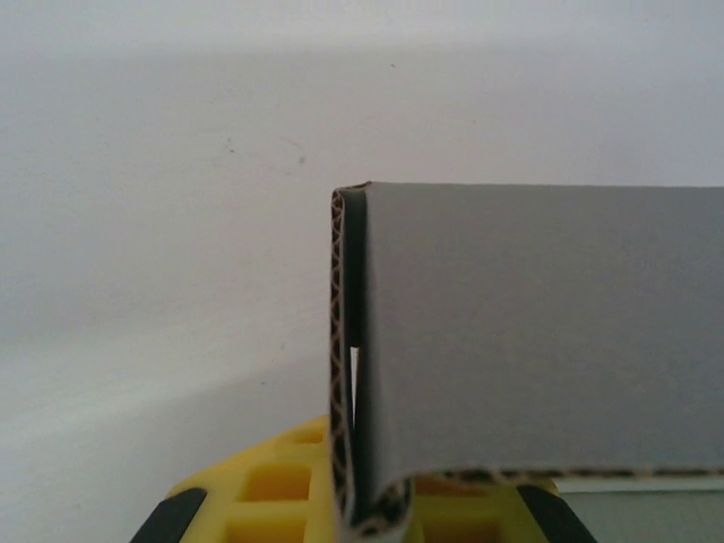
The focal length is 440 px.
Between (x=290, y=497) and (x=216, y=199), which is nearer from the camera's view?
(x=290, y=497)

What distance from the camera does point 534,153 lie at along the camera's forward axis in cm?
28.3

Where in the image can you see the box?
(543, 328)

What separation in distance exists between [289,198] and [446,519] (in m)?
0.189

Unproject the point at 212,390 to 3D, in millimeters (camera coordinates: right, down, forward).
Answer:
(-65, 53, 196)

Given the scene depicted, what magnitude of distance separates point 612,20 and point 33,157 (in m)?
0.394

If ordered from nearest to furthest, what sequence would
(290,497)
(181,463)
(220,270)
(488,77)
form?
(290,497) < (181,463) < (220,270) < (488,77)

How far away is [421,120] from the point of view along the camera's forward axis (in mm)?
262

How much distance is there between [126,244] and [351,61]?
160 mm

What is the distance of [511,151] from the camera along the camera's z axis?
27.8cm

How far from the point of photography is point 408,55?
27.1 centimetres

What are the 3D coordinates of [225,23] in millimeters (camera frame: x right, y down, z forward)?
(-72, -135, 239)

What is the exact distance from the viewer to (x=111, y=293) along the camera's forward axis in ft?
0.633

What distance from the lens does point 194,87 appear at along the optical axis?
0.226 meters

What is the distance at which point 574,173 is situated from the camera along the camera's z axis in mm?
289

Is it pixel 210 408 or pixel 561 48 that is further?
pixel 561 48

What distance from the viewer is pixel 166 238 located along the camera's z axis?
205mm

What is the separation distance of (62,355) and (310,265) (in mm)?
113
